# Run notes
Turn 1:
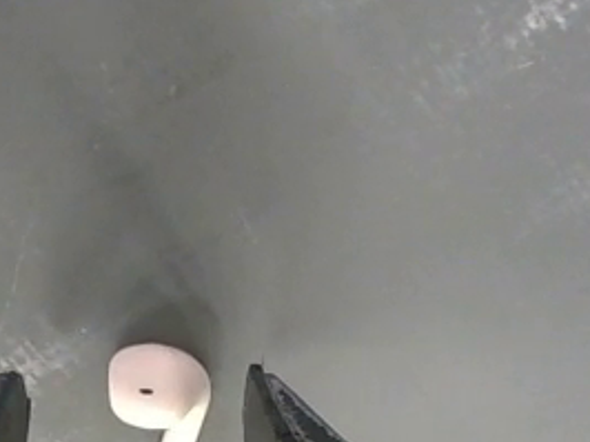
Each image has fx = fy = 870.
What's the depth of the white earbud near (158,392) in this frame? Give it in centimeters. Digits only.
15
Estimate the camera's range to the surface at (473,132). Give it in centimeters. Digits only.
15
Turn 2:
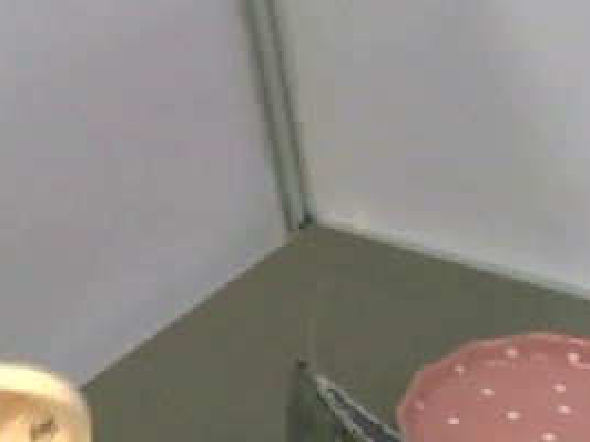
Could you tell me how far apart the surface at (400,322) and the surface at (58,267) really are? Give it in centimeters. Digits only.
31
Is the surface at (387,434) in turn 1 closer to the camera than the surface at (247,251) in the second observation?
Yes
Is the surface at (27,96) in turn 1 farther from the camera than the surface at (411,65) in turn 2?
No
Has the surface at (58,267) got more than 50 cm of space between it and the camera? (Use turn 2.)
Yes
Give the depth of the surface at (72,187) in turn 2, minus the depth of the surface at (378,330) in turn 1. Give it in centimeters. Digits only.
62
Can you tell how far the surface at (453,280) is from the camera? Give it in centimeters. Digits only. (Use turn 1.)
16
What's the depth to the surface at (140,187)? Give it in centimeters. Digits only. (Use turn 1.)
15
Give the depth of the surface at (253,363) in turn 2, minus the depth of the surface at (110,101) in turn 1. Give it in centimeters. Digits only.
63
